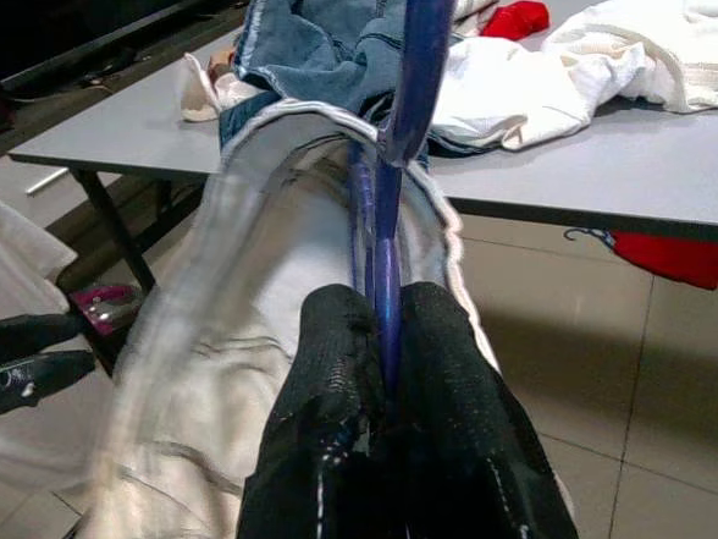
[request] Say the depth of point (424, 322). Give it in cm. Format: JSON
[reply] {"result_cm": 7.9}
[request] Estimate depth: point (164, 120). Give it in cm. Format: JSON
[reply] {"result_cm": 67.4}
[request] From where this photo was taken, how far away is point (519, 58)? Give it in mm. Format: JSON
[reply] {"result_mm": 430}
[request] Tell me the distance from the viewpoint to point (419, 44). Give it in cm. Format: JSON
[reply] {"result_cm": 6.2}
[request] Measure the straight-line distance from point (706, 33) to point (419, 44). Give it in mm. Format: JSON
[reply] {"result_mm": 486}
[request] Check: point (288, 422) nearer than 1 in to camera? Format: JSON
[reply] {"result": false}
